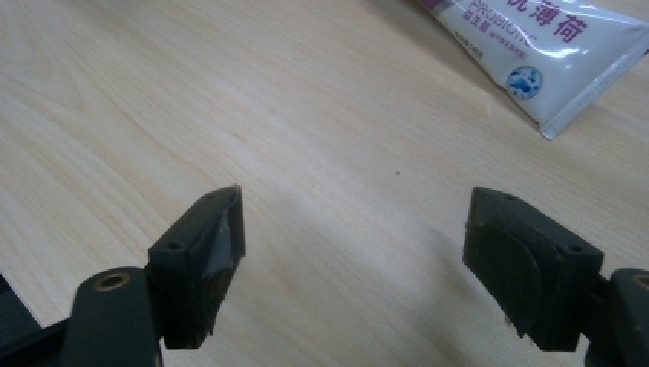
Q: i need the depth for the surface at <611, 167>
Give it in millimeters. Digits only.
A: 127
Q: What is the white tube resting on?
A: The white tube is resting on a light wood-grain tabletop.
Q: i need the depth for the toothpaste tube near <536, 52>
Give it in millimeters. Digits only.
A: 125
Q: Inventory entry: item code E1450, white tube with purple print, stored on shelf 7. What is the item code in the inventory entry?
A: The item code is E1450.
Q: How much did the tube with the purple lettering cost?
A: Can't tell from the photo.
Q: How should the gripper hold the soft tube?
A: Grip it gently, without squeezing hard.
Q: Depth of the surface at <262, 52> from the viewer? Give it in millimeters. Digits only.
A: 162
